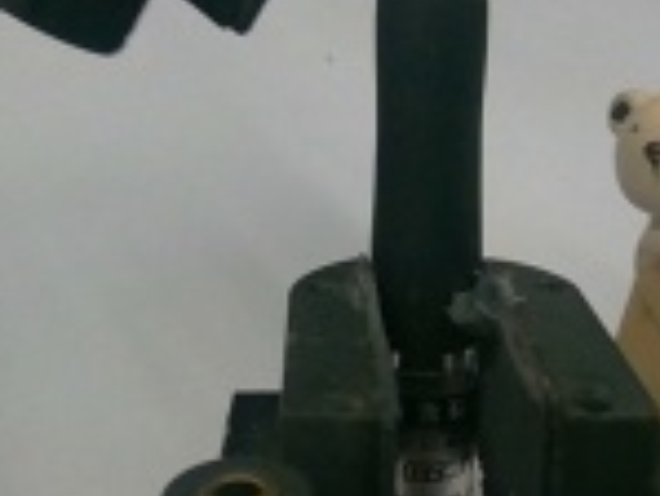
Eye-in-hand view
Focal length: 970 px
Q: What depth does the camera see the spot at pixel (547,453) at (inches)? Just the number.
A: 2.8
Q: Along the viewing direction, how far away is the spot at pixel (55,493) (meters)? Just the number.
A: 0.242
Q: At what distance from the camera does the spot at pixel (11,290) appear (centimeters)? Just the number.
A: 30.8
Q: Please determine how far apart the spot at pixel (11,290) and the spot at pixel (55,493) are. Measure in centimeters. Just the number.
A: 8.8
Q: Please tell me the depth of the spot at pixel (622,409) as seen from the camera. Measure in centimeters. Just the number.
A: 7.2
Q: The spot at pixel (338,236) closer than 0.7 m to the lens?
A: Yes.
